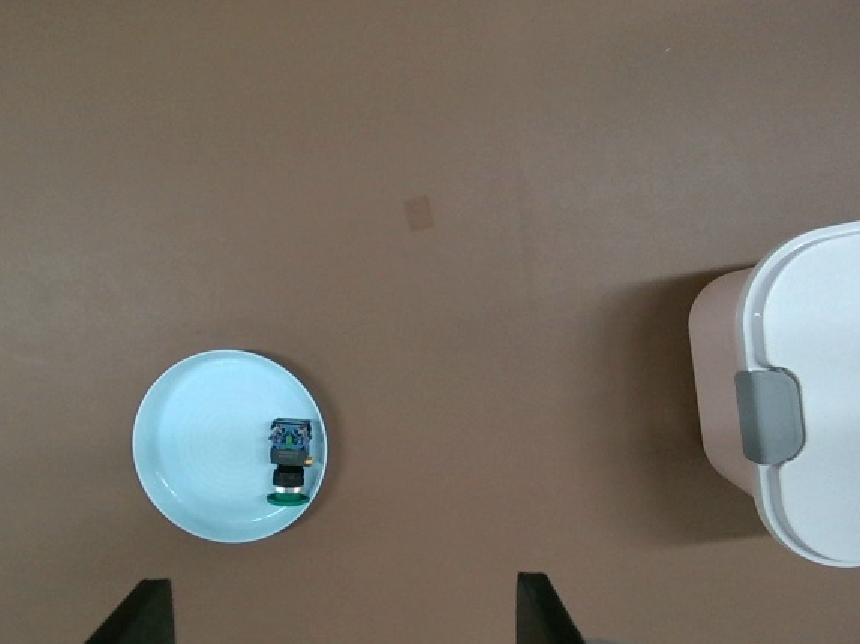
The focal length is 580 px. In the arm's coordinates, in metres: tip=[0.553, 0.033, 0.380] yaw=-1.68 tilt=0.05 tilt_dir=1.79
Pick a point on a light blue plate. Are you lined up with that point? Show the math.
Light blue plate: pixel (203, 423)
Spot straight below the gripper: (392, 388)
Offset right in the image ≈ -0.184 m
Offset up in the image ≈ -0.030 m
Image right, in the arm's axes = (cos(yaw), sin(yaw)) = (cos(-1.68), sin(-1.68)) = (-0.109, -0.994)
Image up, in the arm's axes = (-sin(yaw), cos(yaw)) = (0.994, -0.109)
Move = offset right × image right + offset up × image up = -0.184 × (-0.109, -0.994) + (-0.030) × (0.994, -0.109) = (-0.010, 0.186) m
New position = tip + move = (0.553, 0.033) + (-0.010, 0.186) = (0.543, 0.219) m
Distance to move = √((-0.010)² + 0.186²) = 0.186 m
Lined up (within 0.02 m)? 0.186 ≥ 0.02, so no
